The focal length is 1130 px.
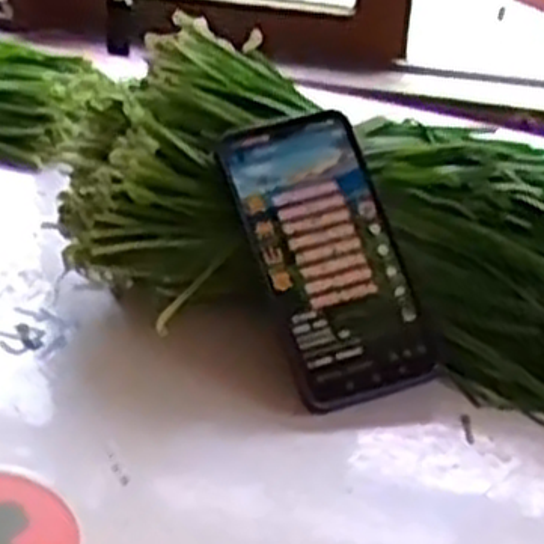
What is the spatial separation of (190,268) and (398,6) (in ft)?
5.887

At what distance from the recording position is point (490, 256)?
2.010 ft

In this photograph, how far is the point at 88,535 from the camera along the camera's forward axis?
498 millimetres

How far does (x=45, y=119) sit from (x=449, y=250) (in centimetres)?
36.6

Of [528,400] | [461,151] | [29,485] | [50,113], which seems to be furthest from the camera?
[50,113]

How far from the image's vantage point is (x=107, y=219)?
2.057ft

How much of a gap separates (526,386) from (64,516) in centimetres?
24.8

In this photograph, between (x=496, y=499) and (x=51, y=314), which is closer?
(x=496, y=499)

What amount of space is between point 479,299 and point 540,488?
0.377 ft

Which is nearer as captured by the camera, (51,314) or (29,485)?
(29,485)

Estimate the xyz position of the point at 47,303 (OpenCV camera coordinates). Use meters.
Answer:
(-0.131, 0.019, 0.661)

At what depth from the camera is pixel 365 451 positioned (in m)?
0.544

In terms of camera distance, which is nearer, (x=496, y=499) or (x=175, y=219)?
(x=496, y=499)

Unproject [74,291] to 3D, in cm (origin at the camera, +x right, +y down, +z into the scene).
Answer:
(-11.6, 1.2, 66.7)

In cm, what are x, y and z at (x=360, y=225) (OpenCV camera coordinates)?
(4.7, -2.5, 61.0)

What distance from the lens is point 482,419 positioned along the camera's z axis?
579 mm

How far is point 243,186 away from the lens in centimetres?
61.5

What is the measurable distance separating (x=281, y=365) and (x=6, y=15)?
7.683ft

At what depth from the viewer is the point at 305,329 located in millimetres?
585

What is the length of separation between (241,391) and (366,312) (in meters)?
0.079

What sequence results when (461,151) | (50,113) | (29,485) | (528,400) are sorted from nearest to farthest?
(29,485), (528,400), (461,151), (50,113)

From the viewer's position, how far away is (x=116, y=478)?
0.526m

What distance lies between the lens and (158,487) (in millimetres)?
516
